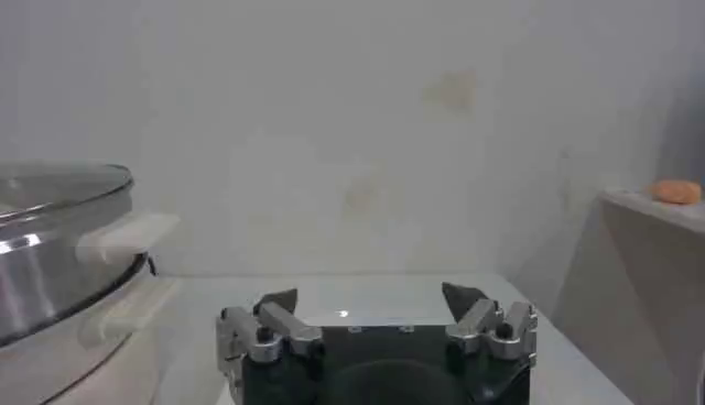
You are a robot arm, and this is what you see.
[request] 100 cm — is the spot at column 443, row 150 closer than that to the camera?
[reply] Yes.
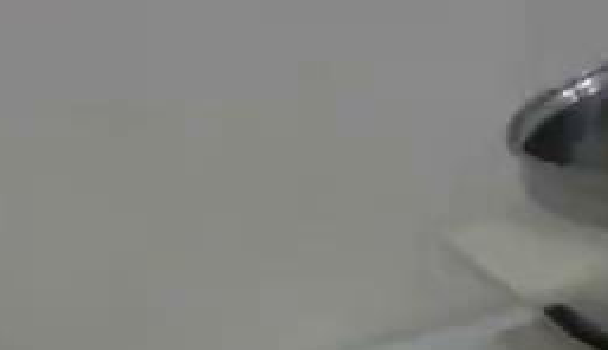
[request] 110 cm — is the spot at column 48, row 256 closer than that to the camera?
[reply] Yes.
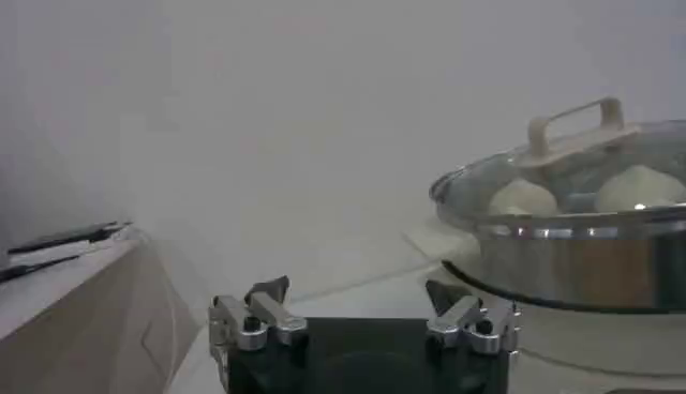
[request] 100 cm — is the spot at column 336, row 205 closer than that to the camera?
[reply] Yes.
